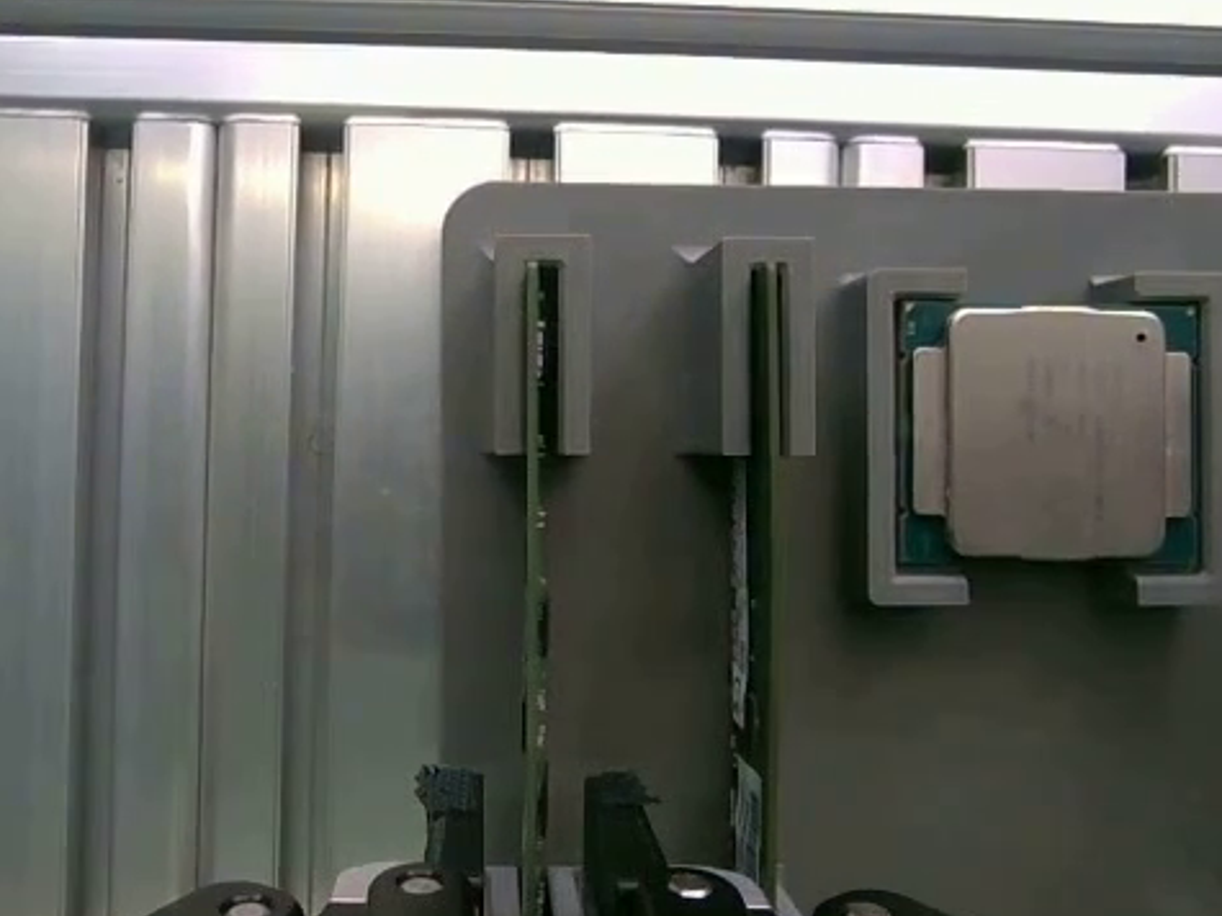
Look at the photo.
[INFO] the square silver processor located at <1056, 425> real width: 3.9 cm
